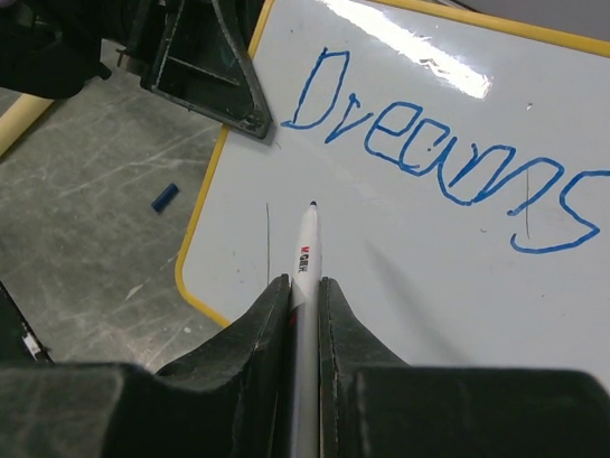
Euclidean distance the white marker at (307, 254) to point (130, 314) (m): 0.43
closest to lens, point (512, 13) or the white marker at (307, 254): white marker at (307, 254)
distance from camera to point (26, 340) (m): 0.52
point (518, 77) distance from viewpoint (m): 0.20
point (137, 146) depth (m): 0.63
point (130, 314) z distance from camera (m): 0.52
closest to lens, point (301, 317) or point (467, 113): point (301, 317)
